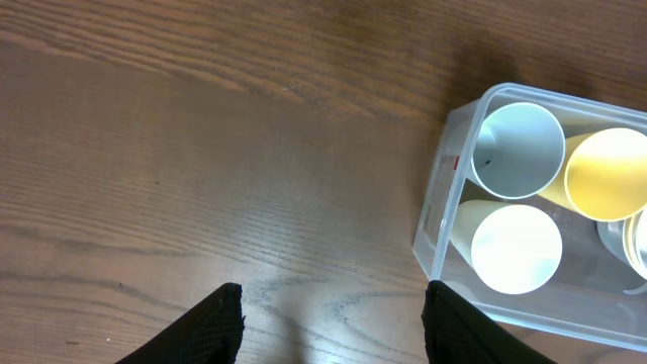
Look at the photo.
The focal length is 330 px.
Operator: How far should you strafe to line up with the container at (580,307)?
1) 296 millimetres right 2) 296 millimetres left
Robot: 1) 296 millimetres right
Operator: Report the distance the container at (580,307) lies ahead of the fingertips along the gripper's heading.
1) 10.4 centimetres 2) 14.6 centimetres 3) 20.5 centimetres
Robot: 3) 20.5 centimetres
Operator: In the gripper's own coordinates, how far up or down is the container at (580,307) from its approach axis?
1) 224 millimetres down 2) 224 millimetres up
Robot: 1) 224 millimetres down
